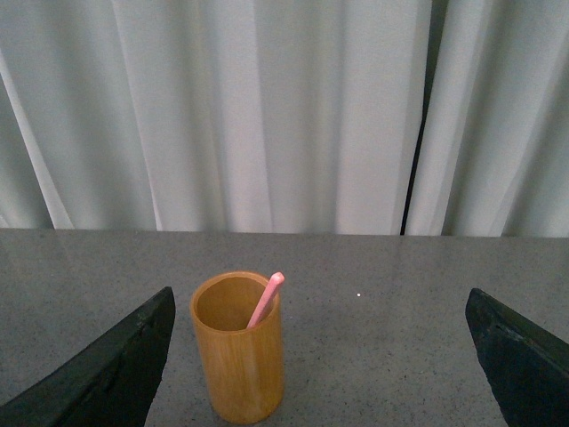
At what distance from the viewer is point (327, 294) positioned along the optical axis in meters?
0.507

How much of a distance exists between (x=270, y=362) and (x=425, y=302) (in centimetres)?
27.1

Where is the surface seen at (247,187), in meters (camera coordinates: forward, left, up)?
(0.609, 0.064, 0.053)

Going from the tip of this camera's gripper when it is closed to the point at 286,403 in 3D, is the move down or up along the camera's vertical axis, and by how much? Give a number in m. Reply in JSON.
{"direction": "down", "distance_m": 0.169}

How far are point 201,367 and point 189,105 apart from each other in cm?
38.2

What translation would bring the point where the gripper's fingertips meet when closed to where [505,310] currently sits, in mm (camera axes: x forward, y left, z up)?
(-13, -47, -1)

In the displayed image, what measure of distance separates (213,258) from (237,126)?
0.711 ft

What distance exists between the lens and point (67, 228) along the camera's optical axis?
0.677m

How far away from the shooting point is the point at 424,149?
1.882 ft

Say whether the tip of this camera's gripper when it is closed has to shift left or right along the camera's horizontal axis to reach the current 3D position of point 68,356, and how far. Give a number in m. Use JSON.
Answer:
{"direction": "left", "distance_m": 0.268}

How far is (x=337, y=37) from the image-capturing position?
49.9 centimetres

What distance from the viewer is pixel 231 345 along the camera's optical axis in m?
0.285

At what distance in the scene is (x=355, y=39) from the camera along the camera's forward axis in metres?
0.483

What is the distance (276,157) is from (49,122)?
1.195 ft

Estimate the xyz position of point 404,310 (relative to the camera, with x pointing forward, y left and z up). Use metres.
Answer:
(0.477, -0.161, -0.126)

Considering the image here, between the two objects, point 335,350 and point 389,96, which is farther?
point 389,96

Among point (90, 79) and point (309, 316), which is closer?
point (309, 316)

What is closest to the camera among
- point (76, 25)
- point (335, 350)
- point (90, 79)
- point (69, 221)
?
point (335, 350)

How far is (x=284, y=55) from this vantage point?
1.634ft

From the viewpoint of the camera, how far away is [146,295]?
0.510 m

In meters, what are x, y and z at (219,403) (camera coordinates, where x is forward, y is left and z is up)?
(0.336, 0.063, -0.177)

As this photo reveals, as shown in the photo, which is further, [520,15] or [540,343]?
[520,15]

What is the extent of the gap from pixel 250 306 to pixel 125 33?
40.3cm

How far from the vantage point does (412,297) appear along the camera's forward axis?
1.639ft

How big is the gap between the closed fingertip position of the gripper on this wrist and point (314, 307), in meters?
0.397

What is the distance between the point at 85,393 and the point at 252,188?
0.552 metres

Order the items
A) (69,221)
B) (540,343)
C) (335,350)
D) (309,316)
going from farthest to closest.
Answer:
(69,221) > (309,316) > (335,350) > (540,343)
